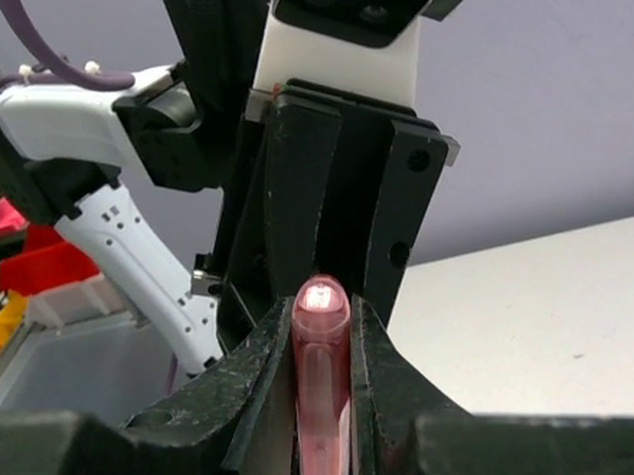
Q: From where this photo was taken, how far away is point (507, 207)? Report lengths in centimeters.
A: around 80.6 cm
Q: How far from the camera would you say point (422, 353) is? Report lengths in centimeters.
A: around 68.4 cm
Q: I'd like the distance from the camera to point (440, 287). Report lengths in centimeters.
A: around 77.0 cm
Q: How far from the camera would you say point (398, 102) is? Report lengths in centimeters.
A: around 20.4 cm
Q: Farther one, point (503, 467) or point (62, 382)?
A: point (62, 382)
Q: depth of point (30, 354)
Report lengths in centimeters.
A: around 96.2 cm
